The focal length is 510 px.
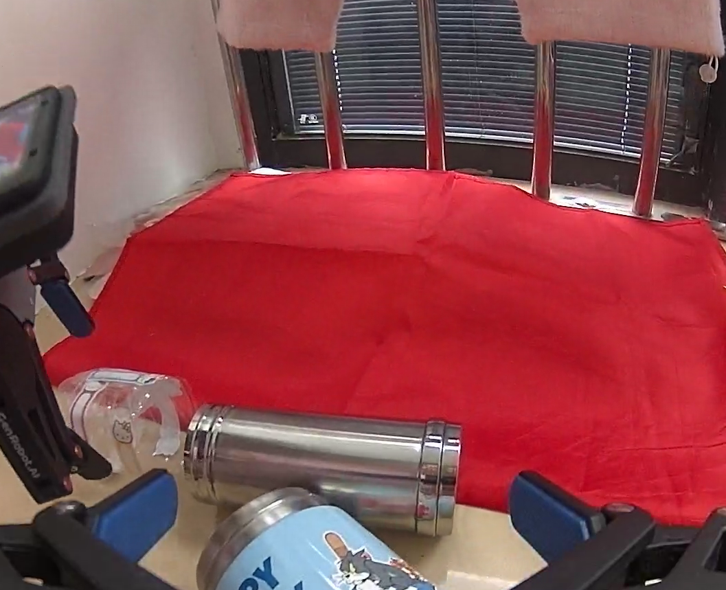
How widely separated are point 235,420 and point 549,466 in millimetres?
191

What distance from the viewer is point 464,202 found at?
52.0 cm

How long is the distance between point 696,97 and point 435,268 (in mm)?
442

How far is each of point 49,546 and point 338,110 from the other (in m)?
0.617

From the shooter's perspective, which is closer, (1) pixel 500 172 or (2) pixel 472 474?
(2) pixel 472 474

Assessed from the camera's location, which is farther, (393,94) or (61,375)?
(393,94)

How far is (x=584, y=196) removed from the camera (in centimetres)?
60.9

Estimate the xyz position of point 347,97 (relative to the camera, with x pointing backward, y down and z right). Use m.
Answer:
(-0.648, -0.265, -0.019)

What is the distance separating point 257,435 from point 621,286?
13.25 inches

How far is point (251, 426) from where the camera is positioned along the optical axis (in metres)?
0.264

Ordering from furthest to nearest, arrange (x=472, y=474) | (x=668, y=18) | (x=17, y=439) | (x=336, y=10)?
1. (x=336, y=10)
2. (x=668, y=18)
3. (x=472, y=474)
4. (x=17, y=439)

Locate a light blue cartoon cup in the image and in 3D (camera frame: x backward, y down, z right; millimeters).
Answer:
(323,573), at (-168, 102, -14)

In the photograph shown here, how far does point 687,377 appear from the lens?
330 millimetres

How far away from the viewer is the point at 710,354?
13.48 inches

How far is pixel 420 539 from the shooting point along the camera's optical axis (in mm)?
260

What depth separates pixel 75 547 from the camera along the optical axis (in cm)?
6.6

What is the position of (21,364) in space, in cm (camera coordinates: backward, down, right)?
(-17.0, 2.4, -13.7)

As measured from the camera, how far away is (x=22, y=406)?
6.37 inches
